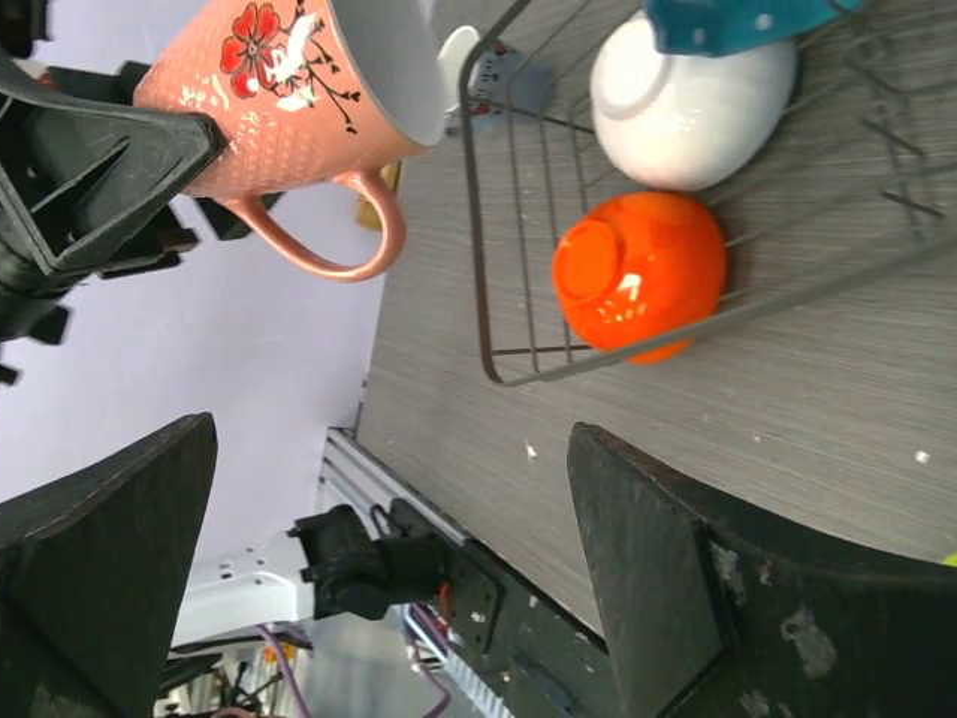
Teleop check — nudging the hand 0.1 metres forward, would it still be short of the orange bowl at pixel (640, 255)?
A) No B) Yes
B
Moving forward 0.05 metres along where it's aimed, does the hand stay short of the salmon-pink mug?
A) Yes B) No
A
left/right distance from the fingertips to the salmon-pink mug
A) left: 0.025 metres B) right: 0.025 metres
A
If the end effector travels 0.12 metres straight along where it's pointed, does it stop short of the blue plate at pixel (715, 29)?
A) No B) Yes
B
